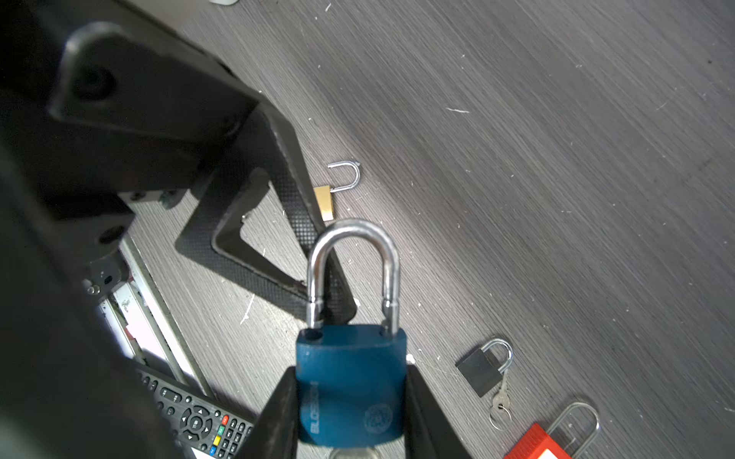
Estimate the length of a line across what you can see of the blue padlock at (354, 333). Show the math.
Real span ≈ 3.5 cm
Endpoints: (299, 333), (405, 333)
Apparent span = 405 - 299 = 106 px
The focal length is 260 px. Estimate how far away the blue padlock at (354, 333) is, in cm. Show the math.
Depth = focal length · real span / apparent span = 260 · 3.5 / 106 = 8.6 cm
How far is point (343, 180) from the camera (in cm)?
27.6
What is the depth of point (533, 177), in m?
0.254
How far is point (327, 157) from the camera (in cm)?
28.1
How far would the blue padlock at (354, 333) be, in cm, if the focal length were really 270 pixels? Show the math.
Depth = focal length · real span / apparent span = 270 · 3.5 / 106 = 8.9 cm
